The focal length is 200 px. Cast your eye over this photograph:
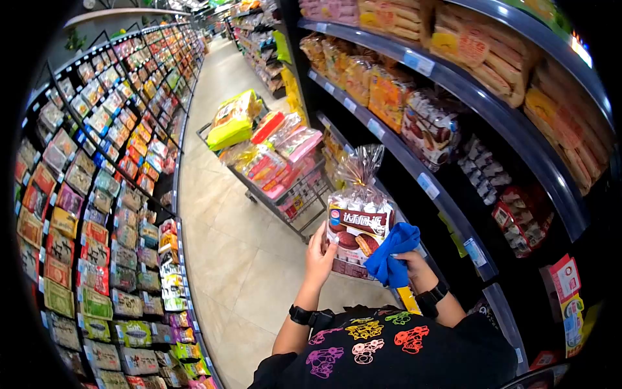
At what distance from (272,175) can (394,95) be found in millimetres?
601

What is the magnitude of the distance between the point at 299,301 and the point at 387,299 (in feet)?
3.521

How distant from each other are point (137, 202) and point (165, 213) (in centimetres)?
63.6

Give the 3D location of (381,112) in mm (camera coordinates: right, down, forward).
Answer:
(210, -269, 600)

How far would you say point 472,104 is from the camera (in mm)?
238

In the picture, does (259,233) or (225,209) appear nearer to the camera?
(259,233)

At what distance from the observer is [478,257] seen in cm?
36.0

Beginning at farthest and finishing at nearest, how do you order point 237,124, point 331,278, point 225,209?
point 225,209 → point 331,278 → point 237,124

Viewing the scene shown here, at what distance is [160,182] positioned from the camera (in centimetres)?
196.7

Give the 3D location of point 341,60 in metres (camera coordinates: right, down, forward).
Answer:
(0.092, -0.525, 0.656)

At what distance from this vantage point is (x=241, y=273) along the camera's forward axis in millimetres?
1473

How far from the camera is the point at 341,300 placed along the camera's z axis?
1.248 metres

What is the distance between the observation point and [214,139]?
30.48 inches

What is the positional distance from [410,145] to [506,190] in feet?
1.008

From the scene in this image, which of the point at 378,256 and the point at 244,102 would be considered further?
the point at 244,102

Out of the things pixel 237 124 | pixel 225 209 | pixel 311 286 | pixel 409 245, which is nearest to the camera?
pixel 409 245

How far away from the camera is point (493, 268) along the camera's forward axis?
327 mm

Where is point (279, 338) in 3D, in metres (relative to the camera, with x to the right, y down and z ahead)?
(-0.083, 0.315, 0.346)

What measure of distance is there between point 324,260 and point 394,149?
404mm

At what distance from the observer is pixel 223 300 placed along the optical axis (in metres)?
1.359

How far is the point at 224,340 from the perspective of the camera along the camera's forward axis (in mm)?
1200

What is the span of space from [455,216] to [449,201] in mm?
44

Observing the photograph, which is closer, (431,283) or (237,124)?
(431,283)
